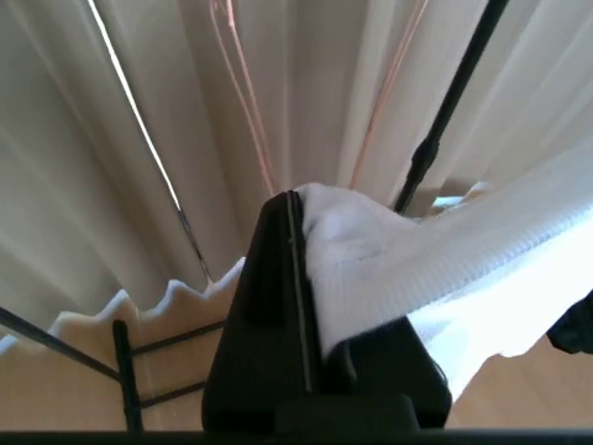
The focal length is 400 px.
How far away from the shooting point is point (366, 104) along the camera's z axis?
0.98 m

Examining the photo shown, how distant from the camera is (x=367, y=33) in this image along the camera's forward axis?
754 mm

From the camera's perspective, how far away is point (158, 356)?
4.209 feet

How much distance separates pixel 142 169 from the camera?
81.3 cm

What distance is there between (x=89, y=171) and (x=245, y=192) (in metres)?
0.40

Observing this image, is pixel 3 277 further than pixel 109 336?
No

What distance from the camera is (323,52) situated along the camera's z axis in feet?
2.54

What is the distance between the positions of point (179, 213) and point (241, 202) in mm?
194

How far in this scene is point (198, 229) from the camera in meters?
1.05

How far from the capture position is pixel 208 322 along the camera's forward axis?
4.425 ft

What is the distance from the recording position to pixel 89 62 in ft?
1.96

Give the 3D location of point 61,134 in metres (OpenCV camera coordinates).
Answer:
(-0.414, -0.156, 0.683)

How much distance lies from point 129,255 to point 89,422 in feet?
1.78

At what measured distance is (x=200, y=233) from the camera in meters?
1.07

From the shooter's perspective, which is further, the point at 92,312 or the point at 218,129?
the point at 92,312

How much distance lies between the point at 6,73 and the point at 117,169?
0.897 feet

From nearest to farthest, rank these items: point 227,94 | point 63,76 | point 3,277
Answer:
point 63,76 → point 227,94 → point 3,277

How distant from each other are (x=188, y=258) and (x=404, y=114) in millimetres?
703

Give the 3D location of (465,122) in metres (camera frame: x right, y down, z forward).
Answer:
(0.464, -0.276, 1.150)

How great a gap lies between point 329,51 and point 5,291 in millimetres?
1005

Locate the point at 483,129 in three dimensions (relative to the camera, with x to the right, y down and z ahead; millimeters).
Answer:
(547, -275, 1224)

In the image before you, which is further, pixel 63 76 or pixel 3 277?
pixel 3 277

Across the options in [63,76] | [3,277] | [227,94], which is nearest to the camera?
[63,76]
